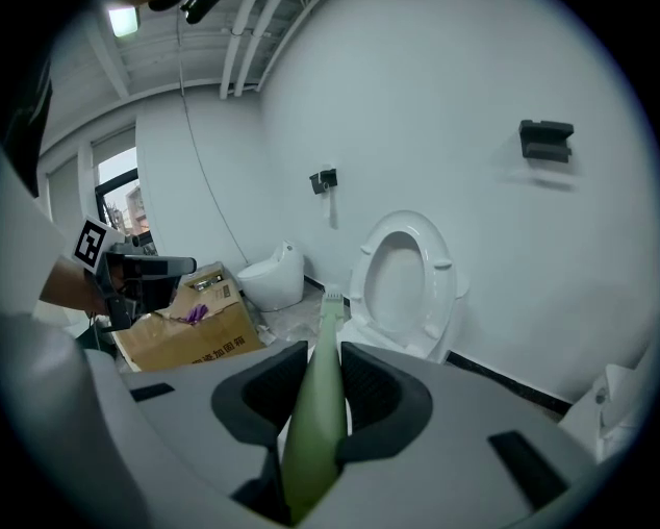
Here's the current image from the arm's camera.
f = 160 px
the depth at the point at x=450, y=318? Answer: About 35.6 cm
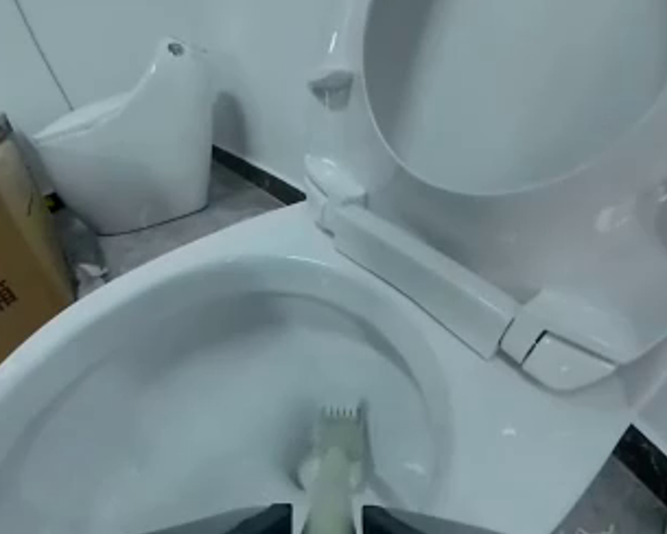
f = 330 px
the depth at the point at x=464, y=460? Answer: About 15.8 cm
